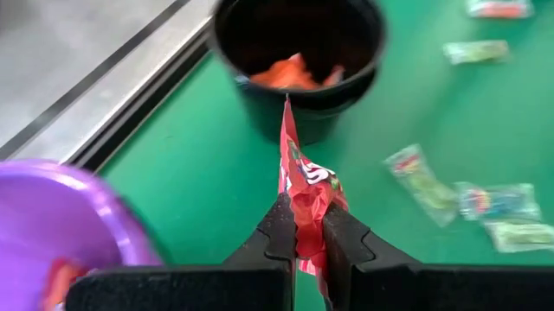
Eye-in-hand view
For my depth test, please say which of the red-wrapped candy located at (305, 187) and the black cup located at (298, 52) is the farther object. black cup
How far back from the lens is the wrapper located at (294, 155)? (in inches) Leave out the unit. 4.1
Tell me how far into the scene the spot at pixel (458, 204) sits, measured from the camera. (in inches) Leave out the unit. 10.8
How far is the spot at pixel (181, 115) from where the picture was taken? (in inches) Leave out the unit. 12.8
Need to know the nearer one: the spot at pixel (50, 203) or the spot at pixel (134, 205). spot at pixel (50, 203)
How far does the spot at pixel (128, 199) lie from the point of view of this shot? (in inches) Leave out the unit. 11.1
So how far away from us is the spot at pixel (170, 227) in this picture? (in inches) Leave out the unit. 10.6
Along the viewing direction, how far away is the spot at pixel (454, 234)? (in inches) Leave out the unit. 10.4
